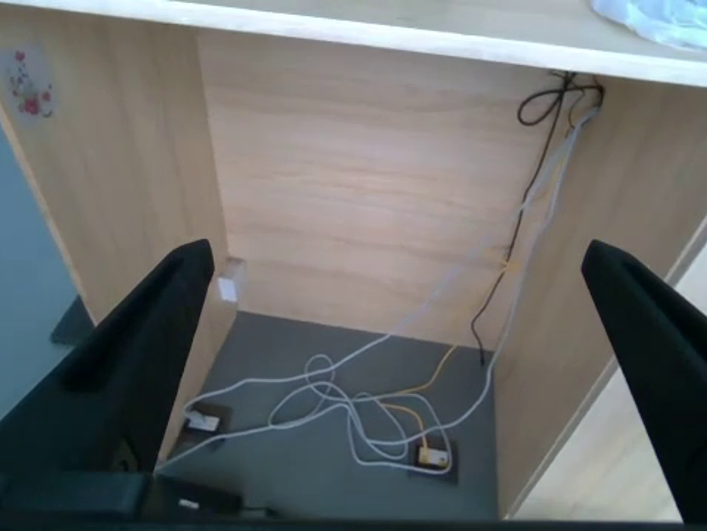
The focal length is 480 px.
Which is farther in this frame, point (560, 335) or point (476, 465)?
point (476, 465)

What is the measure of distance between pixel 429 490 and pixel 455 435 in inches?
5.78

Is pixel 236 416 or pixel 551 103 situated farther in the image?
pixel 236 416

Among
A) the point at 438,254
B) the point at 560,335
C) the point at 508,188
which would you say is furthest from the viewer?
the point at 438,254

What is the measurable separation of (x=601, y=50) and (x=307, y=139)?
70.6 cm

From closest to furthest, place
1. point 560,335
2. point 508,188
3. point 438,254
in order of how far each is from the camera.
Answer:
point 560,335
point 508,188
point 438,254

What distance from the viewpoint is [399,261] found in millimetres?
1200

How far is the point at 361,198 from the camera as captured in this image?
109.2 centimetres

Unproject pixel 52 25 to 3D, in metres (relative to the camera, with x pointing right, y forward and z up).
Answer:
(-0.352, 0.577, 0.280)

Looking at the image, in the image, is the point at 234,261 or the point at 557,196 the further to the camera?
the point at 234,261

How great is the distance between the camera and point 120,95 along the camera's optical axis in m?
0.717

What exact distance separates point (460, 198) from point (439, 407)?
53.4 centimetres

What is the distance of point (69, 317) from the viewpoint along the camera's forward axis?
1.366 meters

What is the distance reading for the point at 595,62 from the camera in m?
0.380

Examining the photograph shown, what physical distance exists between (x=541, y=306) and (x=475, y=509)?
487 millimetres

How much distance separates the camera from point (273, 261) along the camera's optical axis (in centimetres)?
126.1

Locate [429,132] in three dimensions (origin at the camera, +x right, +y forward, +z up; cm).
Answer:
(15.1, 96.8, 26.5)

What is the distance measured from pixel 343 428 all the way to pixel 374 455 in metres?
0.099

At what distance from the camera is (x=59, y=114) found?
2.013 ft

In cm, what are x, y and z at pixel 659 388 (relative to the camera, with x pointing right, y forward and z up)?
(5.9, 9.2, -2.4)

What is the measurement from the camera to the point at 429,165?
1016 millimetres

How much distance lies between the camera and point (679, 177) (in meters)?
0.562

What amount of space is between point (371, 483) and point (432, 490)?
5.48 inches
